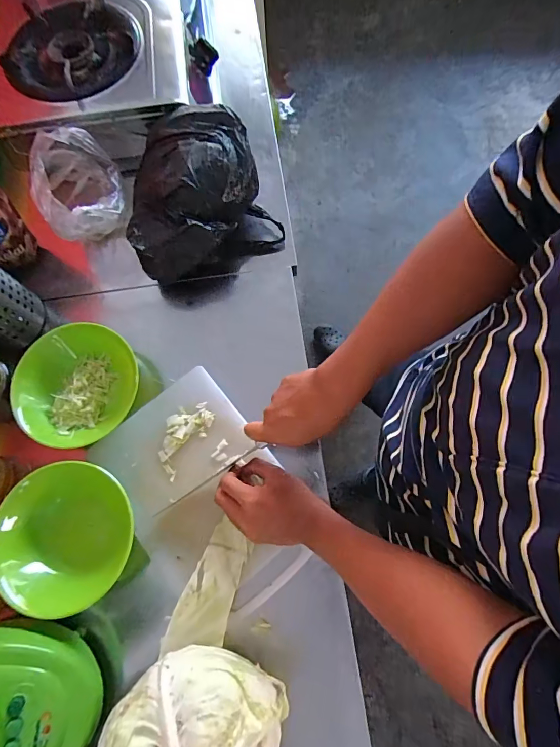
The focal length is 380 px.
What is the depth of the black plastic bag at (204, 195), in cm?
58.8
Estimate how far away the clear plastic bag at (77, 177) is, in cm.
58.1
